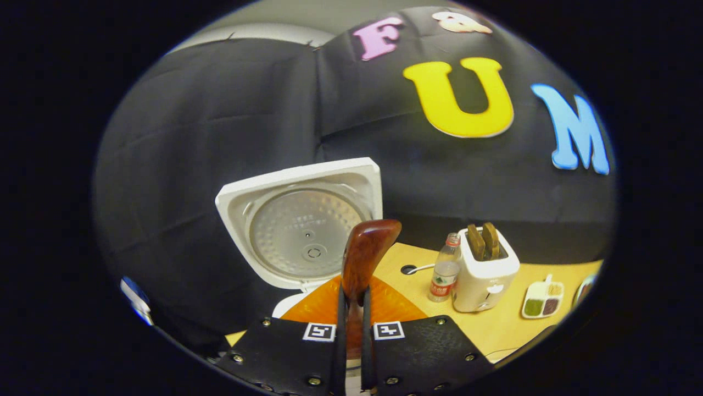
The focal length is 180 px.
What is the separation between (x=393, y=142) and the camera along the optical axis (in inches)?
22.36

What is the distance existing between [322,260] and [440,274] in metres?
0.272

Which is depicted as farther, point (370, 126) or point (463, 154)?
point (370, 126)

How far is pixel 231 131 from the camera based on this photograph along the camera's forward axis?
2.188ft

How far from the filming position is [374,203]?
0.856 feet

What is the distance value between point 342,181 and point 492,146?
0.452 metres

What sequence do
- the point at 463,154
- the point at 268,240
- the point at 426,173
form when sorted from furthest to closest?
the point at 426,173 → the point at 463,154 → the point at 268,240

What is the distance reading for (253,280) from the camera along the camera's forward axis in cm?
79.4

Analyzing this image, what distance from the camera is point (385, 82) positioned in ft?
1.620

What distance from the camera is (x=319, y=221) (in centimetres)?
25.4

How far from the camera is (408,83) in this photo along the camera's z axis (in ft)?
1.483

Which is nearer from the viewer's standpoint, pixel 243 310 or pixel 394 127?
pixel 394 127

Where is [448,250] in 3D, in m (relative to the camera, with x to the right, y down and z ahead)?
(0.207, 0.123, 0.329)

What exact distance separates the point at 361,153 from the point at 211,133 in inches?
28.92

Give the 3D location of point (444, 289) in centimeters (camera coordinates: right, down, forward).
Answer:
(22.4, 24.5, 33.9)

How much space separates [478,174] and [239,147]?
100.5cm

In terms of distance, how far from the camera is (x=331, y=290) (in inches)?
4.40
